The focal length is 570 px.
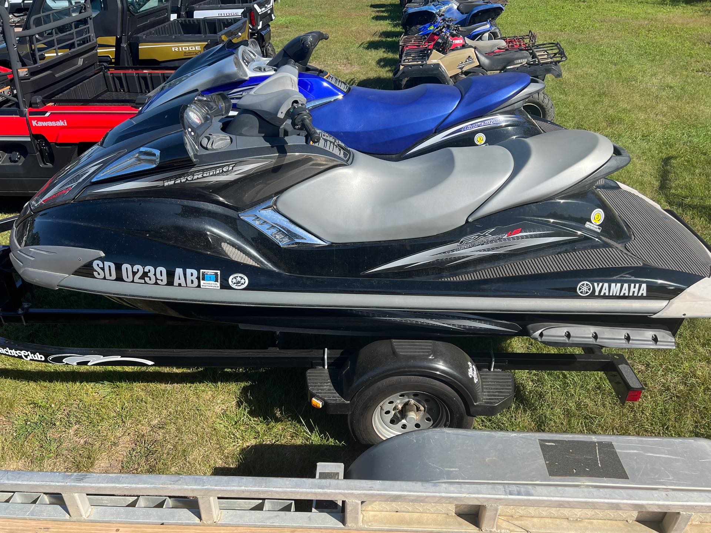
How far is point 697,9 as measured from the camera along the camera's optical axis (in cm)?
1561

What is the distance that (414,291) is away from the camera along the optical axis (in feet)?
8.59

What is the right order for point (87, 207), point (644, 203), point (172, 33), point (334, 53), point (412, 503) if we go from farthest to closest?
point (334, 53) → point (172, 33) → point (644, 203) → point (87, 207) → point (412, 503)

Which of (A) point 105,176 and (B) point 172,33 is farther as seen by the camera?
(B) point 172,33

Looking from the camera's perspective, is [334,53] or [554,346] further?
[334,53]

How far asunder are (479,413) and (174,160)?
1.84m

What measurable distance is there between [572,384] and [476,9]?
8.39 metres

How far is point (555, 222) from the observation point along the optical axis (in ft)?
8.53

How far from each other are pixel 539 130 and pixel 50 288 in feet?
10.7

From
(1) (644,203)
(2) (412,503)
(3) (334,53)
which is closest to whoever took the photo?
(2) (412,503)

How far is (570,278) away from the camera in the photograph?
2561mm

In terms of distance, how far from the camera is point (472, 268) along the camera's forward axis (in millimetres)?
2615

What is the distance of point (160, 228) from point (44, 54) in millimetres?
4645

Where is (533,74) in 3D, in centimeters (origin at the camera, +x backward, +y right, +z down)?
(-739, 230, -249)

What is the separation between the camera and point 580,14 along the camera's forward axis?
583 inches

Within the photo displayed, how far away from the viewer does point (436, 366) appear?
8.57 ft

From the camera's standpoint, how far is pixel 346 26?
15133 millimetres

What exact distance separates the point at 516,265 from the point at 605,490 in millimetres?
1088

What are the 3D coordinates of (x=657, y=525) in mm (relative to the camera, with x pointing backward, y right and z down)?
(-1905, 1008, 865)

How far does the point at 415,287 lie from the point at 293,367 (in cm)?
80

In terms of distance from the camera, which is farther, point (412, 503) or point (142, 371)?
point (142, 371)

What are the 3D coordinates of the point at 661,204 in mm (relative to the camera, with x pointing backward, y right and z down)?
(-5234, 2804, -572)

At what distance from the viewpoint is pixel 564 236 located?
8.56 ft
